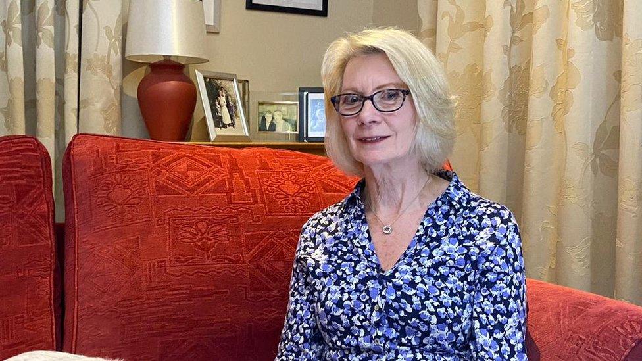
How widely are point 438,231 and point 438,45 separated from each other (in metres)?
1.48

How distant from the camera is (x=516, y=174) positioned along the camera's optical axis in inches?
95.3

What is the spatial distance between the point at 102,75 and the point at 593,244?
5.89 feet

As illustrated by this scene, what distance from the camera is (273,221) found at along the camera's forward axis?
157 centimetres

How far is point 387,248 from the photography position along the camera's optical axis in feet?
4.55

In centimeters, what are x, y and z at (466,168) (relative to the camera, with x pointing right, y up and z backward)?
(54, 5, -259)

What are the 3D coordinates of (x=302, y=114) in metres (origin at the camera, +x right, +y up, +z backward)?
(-0.07, 0.27, -2.81)

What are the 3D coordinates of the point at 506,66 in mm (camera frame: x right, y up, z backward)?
(618, 380, -2352)

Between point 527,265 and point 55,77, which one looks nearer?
point 527,265

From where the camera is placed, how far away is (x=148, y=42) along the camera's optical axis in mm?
2510

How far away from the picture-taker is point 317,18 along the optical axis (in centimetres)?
323

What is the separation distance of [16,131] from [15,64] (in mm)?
232

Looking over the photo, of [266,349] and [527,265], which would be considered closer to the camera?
[266,349]

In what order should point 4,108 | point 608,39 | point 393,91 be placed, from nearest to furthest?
point 393,91 < point 608,39 < point 4,108

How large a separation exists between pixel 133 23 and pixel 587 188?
1.65 meters

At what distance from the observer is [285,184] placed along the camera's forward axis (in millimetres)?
1635

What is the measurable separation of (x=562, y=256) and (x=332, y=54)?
100 centimetres

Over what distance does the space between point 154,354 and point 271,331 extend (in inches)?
9.9

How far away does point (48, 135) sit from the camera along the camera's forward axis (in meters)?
2.52

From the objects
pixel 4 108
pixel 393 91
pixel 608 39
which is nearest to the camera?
pixel 393 91

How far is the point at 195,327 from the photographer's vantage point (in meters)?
1.47

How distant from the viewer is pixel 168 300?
145 cm
